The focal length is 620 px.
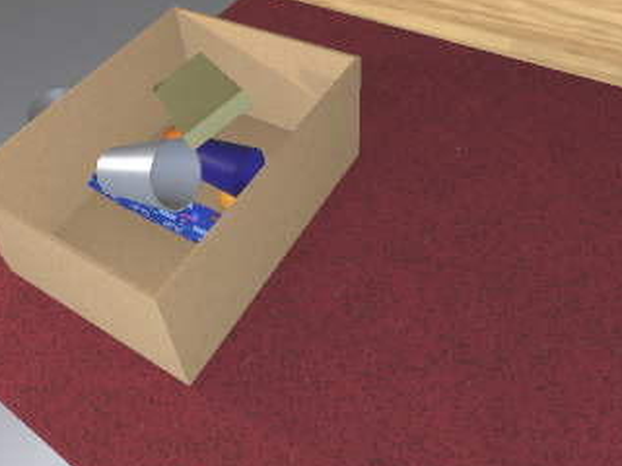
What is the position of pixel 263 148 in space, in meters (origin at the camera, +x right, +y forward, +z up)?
(-0.071, 0.901, 0.125)

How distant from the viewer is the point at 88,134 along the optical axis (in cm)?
80.0

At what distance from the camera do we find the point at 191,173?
0.700m

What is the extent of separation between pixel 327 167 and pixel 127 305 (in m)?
0.321

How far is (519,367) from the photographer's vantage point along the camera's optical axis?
2.272 feet

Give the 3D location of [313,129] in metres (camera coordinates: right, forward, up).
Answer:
(0.003, 0.715, 0.121)

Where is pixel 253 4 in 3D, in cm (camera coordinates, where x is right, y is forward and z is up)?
(-11.0, 115.2, 44.3)

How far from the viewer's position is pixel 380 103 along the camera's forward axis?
3.135ft

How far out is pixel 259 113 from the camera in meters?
0.931

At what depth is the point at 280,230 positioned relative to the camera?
2.439ft

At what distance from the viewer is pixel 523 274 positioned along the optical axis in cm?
76.1

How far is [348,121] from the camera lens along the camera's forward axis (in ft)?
2.645

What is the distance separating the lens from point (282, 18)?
1.117 m
